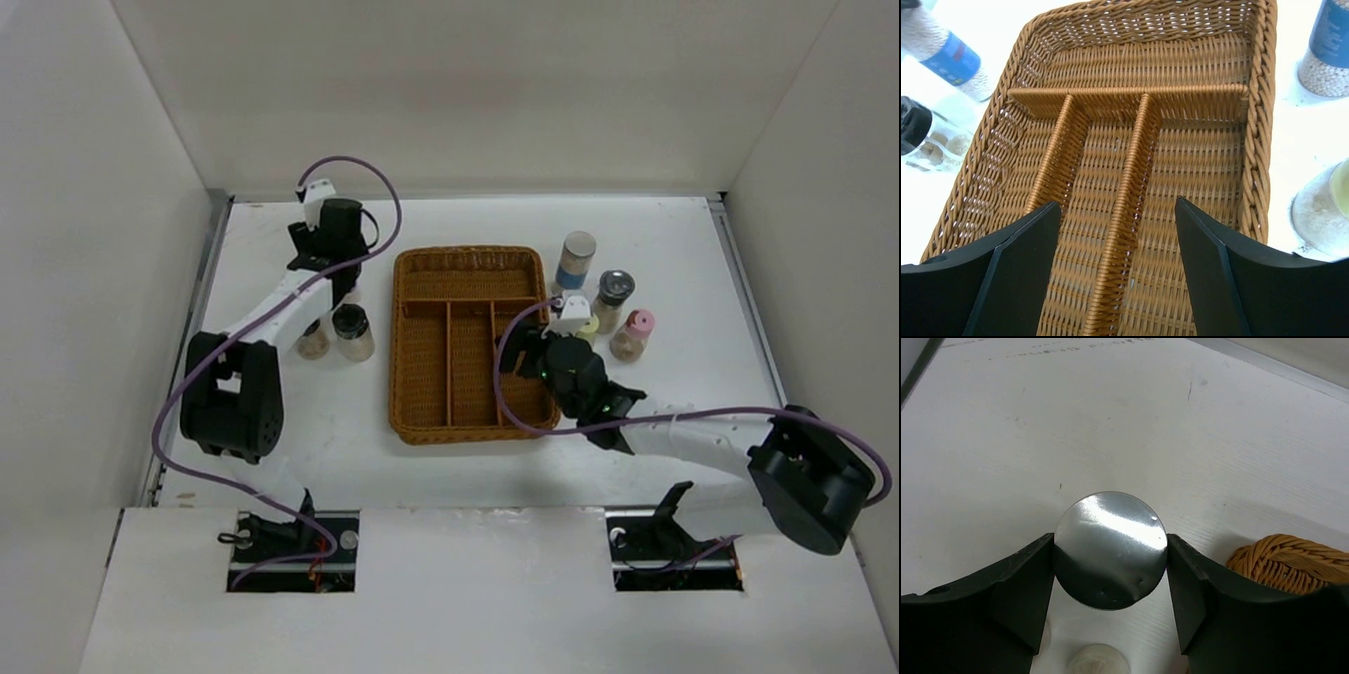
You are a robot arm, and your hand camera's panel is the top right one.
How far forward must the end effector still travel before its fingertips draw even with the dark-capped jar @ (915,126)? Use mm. About 141 mm, forward only.
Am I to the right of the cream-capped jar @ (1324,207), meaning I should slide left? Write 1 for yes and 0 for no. 0
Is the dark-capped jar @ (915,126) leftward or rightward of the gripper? Pretty sure it's left.
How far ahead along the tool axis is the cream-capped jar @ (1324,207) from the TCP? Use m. 0.009 m or so.
